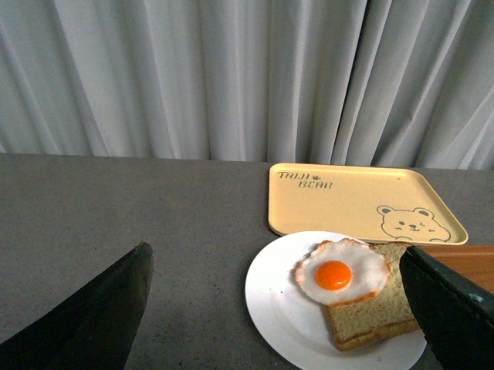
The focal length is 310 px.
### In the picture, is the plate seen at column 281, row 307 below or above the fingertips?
below

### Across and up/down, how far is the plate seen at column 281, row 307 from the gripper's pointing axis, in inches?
right 1.3 in, down 9.1 in

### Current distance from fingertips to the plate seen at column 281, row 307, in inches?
11.2 in

